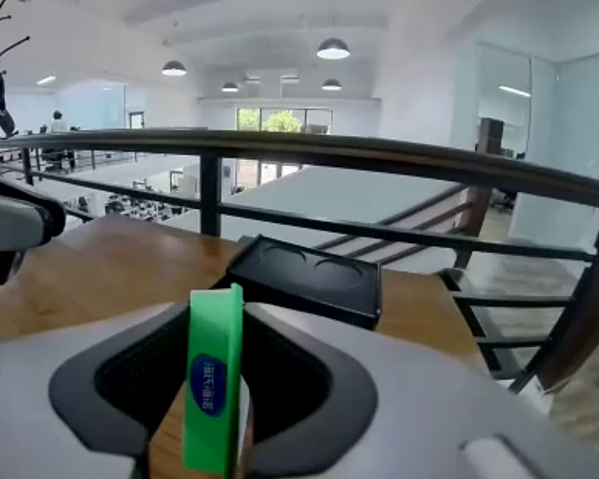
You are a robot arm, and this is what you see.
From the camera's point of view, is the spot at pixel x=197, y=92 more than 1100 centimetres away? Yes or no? No
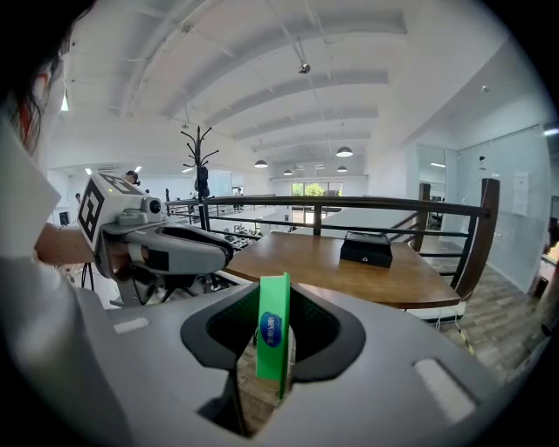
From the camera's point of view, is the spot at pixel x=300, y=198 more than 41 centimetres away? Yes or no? Yes
